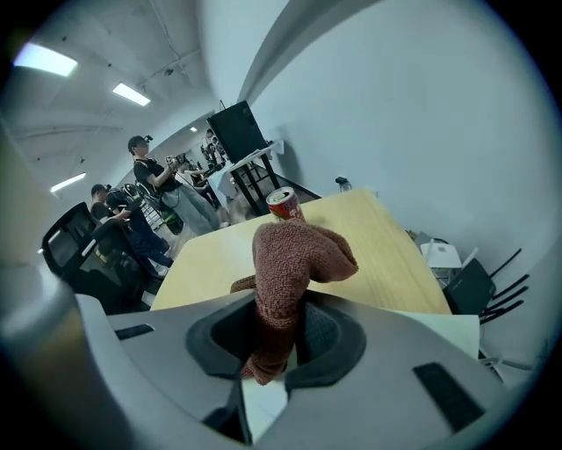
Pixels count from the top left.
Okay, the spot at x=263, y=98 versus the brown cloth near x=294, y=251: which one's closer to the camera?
the brown cloth near x=294, y=251
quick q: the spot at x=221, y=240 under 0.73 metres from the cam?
yes
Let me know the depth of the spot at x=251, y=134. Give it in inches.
44.3 inches
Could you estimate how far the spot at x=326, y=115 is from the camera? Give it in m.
0.707 metres
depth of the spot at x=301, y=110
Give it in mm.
866 millimetres
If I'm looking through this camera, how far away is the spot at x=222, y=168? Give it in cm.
136.1 centimetres
